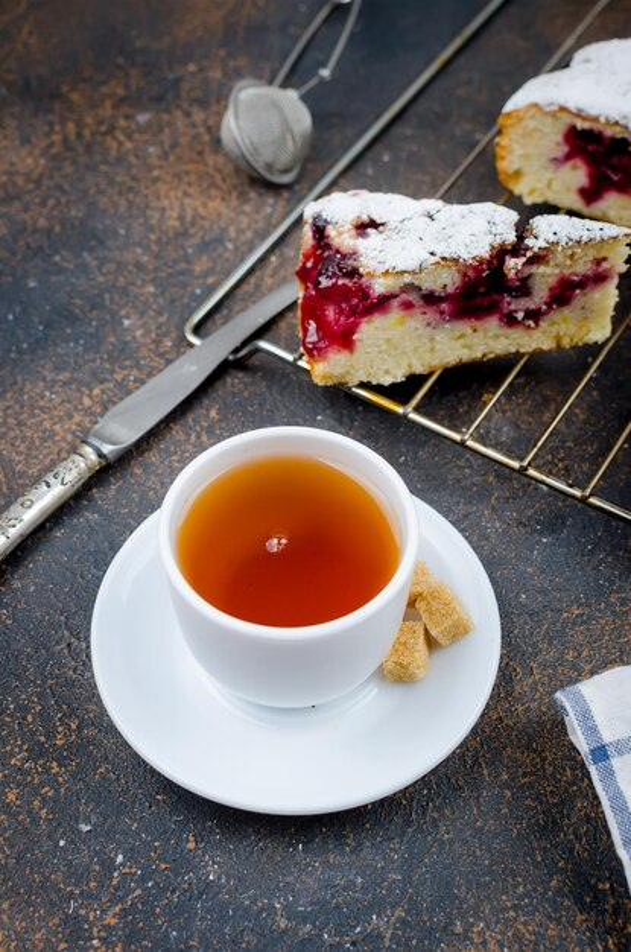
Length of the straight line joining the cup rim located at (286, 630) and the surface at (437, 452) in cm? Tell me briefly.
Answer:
About 19.2 centimetres, straight-line.
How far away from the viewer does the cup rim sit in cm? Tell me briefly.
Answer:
It's roughly 48.1 centimetres from the lens.
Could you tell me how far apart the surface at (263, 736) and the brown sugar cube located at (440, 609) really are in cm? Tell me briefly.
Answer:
Looks like 7.6 centimetres.
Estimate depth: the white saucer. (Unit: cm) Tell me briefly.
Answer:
I'd estimate 51.7 centimetres.
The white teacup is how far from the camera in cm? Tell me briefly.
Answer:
48.3 centimetres, roughly.
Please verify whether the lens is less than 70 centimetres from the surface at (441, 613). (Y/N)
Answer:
Y
